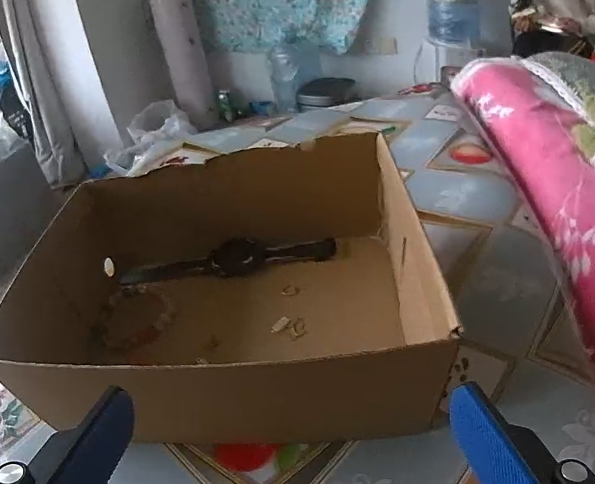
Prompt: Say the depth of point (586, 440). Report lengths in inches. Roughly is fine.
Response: Looks like 7 inches.

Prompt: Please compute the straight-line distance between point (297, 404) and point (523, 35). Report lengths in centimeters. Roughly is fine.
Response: roughly 161 centimeters

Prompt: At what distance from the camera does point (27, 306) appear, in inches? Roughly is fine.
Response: Estimated at 10 inches.

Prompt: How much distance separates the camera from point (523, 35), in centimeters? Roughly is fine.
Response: Approximately 121 centimeters.

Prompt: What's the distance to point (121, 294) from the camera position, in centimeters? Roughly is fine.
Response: The camera is 38 centimeters from point (121, 294).

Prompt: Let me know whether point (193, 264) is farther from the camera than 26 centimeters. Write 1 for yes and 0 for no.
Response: 1

